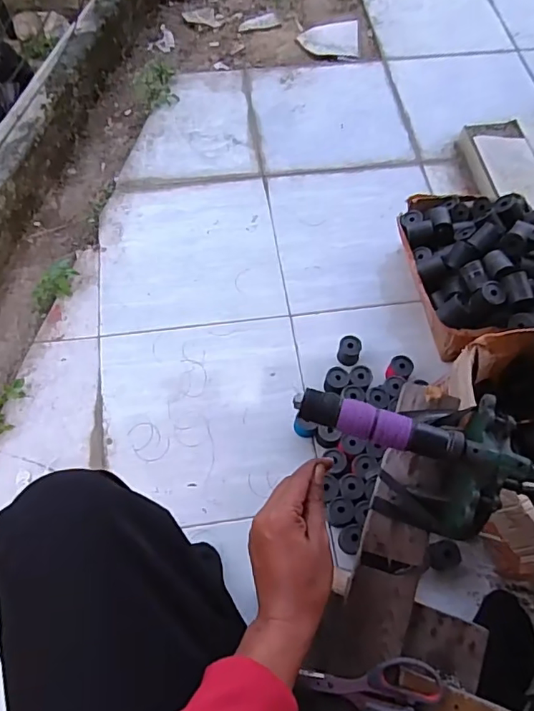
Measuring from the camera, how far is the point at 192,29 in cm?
155.9

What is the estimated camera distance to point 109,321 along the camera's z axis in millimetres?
1065

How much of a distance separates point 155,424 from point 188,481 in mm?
128

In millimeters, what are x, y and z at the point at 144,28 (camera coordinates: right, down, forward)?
(-368, -987, 1530)

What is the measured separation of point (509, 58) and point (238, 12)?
2.725 ft

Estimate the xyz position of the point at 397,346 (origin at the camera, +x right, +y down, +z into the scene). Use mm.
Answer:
(285, -20, 1109)

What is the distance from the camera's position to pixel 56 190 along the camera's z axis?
126.8 centimetres

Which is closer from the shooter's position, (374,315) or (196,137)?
(374,315)

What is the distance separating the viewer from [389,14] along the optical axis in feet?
5.127

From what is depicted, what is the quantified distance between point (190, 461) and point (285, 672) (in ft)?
1.839

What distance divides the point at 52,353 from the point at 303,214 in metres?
0.639

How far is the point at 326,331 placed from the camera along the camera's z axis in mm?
1086

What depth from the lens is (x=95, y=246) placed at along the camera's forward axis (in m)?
1.154

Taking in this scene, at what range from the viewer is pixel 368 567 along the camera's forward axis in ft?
1.804

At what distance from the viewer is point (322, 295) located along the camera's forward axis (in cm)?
111.7

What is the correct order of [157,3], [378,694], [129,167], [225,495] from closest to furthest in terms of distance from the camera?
1. [378,694]
2. [225,495]
3. [129,167]
4. [157,3]

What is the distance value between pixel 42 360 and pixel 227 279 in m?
0.415

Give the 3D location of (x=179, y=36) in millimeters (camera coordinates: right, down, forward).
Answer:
(-268, -976, 1549)

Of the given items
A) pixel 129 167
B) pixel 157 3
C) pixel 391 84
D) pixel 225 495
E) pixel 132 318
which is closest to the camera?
pixel 225 495

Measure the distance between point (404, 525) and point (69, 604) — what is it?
347mm

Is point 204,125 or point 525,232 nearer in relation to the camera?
point 525,232

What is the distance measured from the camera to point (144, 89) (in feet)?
4.411

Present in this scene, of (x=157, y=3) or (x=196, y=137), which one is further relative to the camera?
(x=157, y=3)
